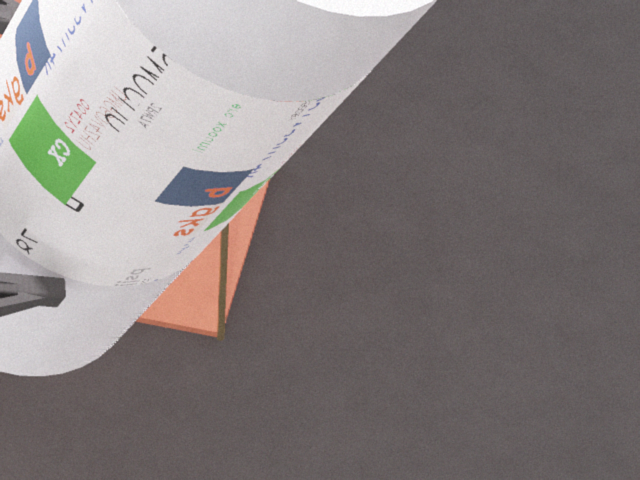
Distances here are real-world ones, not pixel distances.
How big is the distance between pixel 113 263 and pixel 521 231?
5.071 ft

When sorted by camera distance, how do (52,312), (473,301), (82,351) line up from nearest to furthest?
(52,312), (82,351), (473,301)

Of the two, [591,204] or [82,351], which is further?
[591,204]

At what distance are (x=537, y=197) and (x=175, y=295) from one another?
49.9 cm

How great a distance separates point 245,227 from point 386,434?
0.345 m

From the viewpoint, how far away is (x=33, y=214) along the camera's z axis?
1.488 ft

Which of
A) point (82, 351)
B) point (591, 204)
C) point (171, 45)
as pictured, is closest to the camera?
point (171, 45)

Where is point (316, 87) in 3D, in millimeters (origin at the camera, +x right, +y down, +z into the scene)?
(-1, -38, 389)

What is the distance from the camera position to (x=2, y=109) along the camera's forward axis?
443mm

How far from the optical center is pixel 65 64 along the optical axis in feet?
1.335

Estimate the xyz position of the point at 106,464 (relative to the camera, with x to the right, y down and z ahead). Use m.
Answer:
(-0.230, 0.242, 1.688)

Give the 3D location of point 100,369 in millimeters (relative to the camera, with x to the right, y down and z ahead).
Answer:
(-249, 147, 1777)

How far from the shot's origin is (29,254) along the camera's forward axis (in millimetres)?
469

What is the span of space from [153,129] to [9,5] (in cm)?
12.4

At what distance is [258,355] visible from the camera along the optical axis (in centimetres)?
180.8

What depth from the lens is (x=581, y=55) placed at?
2231mm

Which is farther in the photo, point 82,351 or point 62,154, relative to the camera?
point 82,351

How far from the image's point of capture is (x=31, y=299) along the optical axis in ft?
1.513

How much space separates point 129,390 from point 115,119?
4.520ft

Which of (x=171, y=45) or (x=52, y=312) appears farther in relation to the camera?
(x=52, y=312)

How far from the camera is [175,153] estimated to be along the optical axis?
1.345ft

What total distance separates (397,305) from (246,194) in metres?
1.435

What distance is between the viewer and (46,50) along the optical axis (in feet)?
1.355
